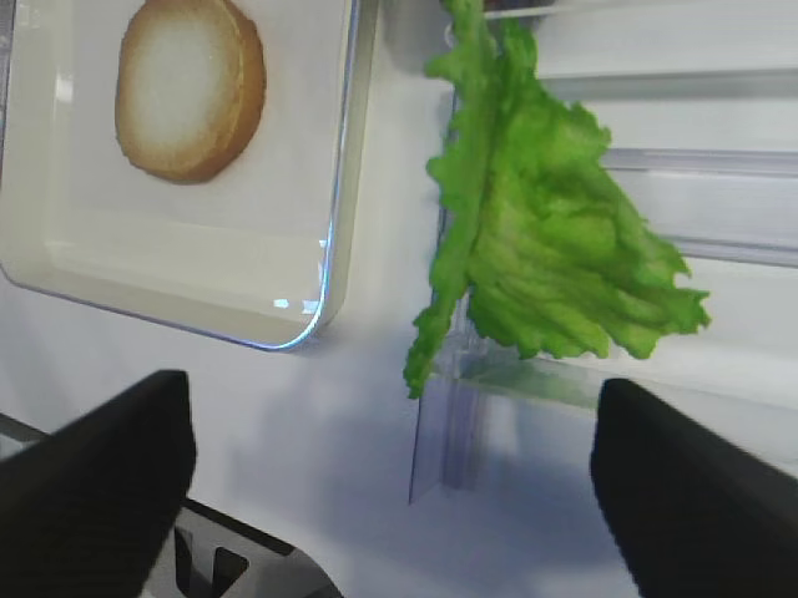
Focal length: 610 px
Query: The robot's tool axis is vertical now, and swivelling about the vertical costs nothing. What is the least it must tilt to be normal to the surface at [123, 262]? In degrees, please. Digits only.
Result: 1
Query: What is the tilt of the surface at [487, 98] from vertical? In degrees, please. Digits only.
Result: 1
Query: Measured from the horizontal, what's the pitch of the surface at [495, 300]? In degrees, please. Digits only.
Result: 51
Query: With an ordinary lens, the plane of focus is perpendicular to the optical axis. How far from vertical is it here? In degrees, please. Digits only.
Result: 59
